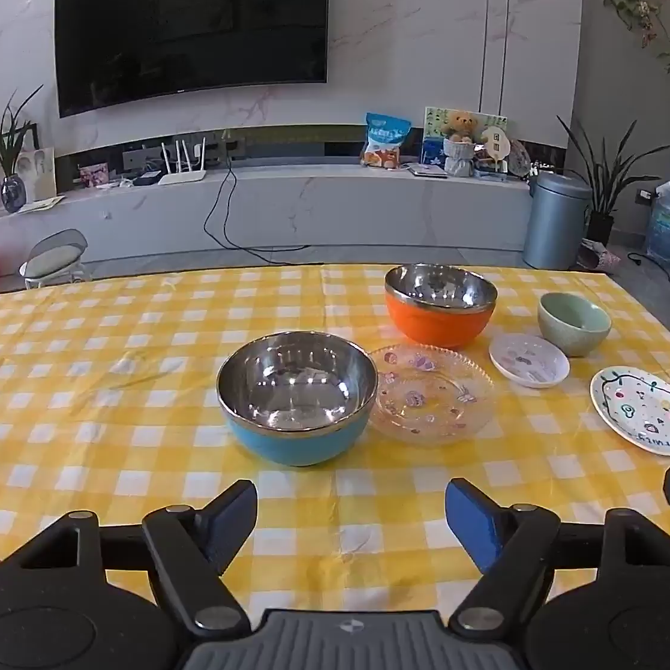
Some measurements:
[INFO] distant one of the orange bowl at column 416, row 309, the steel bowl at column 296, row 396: orange bowl
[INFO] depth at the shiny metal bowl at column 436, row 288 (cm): 49.1
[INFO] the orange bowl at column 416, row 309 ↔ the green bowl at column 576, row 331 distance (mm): 182
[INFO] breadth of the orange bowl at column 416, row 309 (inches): 4.3
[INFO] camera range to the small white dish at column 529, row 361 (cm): 46.6
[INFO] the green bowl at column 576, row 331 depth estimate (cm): 43.9
